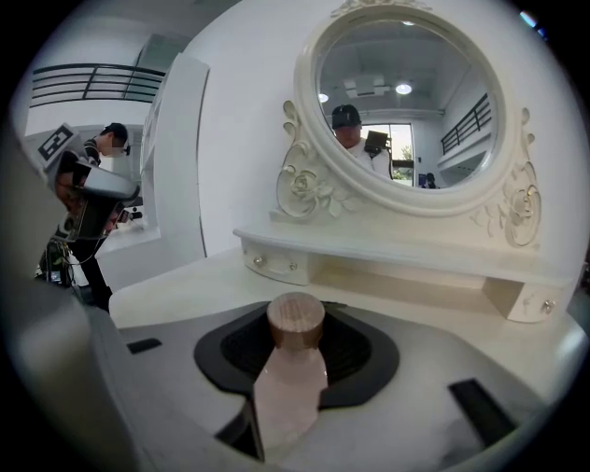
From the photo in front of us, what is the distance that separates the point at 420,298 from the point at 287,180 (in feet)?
1.243

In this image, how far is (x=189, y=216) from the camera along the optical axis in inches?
27.80

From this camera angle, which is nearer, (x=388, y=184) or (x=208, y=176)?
(x=388, y=184)

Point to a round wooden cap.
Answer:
(297,321)

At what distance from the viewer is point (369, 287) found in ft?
0.773

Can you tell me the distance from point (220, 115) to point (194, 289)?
74.6 cm

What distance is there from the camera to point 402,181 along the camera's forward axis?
223 millimetres

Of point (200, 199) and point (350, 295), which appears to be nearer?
point (350, 295)

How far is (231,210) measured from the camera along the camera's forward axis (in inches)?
22.72

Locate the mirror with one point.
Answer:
[408,98]

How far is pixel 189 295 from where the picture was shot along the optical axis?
0.219m

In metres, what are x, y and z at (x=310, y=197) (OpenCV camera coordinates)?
(0.035, -0.088, 0.309)

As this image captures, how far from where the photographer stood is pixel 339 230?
0.989ft

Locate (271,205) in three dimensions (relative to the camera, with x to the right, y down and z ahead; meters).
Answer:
(-0.078, -0.100, 0.451)

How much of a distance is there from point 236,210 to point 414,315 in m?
0.624

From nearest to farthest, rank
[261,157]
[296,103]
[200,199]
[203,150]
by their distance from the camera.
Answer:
[296,103], [261,157], [203,150], [200,199]

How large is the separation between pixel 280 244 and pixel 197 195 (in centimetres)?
78.4

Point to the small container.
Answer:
(288,389)

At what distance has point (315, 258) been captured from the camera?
256mm

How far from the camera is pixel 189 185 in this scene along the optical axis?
2.196ft
